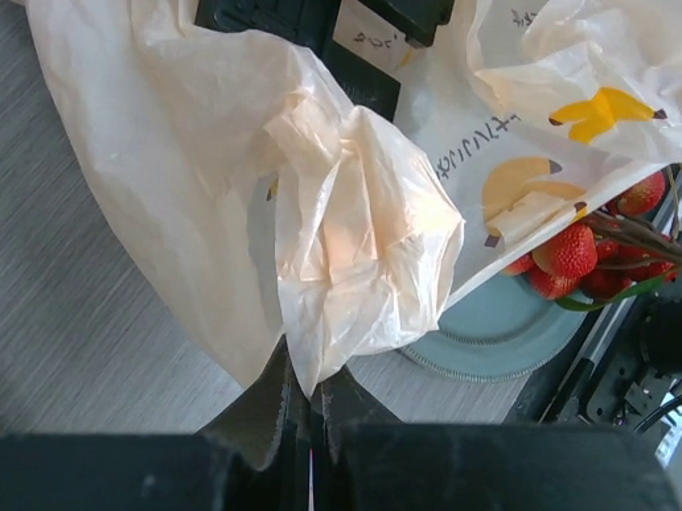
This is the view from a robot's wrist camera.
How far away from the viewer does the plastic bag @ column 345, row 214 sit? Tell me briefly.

118 mm.

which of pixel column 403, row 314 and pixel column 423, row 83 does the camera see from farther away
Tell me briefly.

That's pixel column 423, row 83.

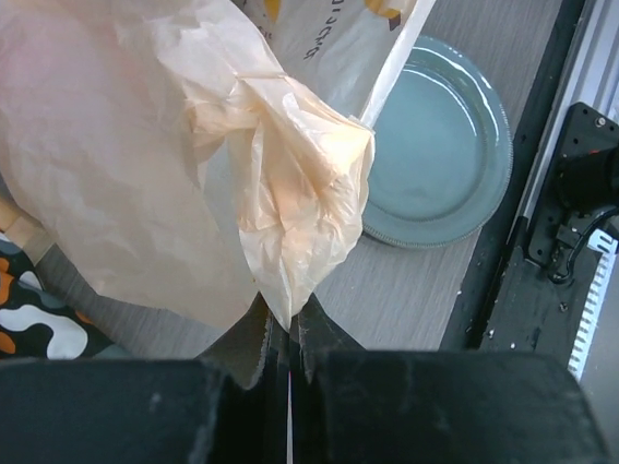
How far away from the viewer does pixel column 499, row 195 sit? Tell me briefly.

443 mm.

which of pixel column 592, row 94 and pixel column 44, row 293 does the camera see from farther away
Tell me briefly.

That's pixel column 592, row 94.

